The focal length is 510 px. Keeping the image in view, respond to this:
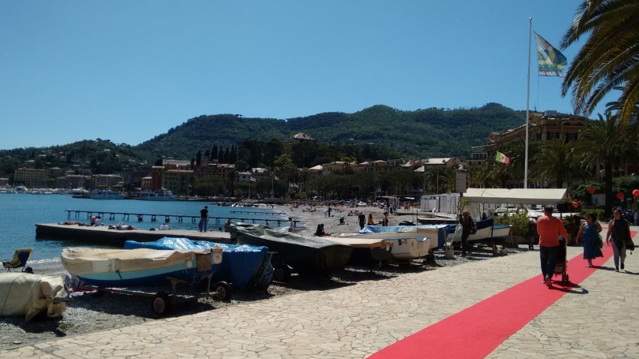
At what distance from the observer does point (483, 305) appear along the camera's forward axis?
28.6 ft

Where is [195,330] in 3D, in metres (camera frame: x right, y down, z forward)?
(-1.72, 2.09, 6.98)

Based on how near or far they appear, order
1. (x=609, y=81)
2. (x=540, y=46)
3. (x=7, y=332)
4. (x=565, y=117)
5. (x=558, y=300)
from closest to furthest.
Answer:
(x=7, y=332) → (x=558, y=300) → (x=609, y=81) → (x=540, y=46) → (x=565, y=117)

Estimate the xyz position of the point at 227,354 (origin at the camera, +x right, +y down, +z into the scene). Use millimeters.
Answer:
(-1050, 1997, 5744)

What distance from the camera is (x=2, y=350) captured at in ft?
19.8

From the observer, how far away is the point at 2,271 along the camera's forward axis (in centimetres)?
1841

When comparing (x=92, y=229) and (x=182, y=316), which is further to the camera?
(x=92, y=229)

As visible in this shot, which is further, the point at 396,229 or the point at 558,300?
the point at 396,229

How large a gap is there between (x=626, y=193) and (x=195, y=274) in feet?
152

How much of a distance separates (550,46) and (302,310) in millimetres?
23205

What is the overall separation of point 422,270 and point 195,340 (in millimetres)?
9470

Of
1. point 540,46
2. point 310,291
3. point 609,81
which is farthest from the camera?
point 540,46

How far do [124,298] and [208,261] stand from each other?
2137 millimetres

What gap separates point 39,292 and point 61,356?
314cm

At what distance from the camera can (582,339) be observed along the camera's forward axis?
254 inches

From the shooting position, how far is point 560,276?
1208cm

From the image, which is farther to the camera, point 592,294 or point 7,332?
point 592,294

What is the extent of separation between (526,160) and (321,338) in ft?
90.5

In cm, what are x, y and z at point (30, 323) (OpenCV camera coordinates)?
(-466, 232, 813)

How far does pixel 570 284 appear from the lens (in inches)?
423

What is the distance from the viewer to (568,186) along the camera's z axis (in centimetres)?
5540

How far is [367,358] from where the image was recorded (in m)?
5.67

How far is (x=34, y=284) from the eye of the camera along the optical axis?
8347 millimetres
